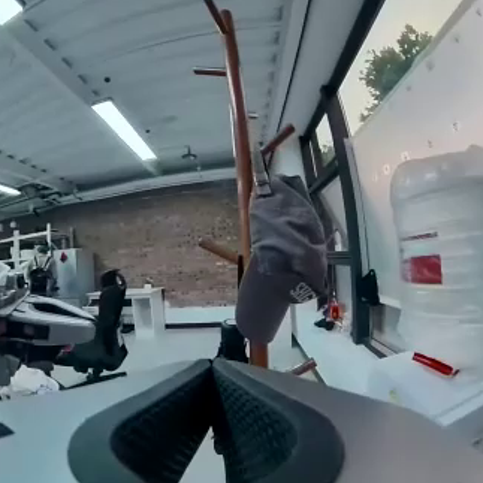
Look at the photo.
How long is the grey cap please?
I'd guess 9.7 in.
For my lab report, what is the width of the grey cap?
The grey cap: about 3.9 in.
At what distance from the camera does the grey cap appear?
The camera is 11.5 in from the grey cap.
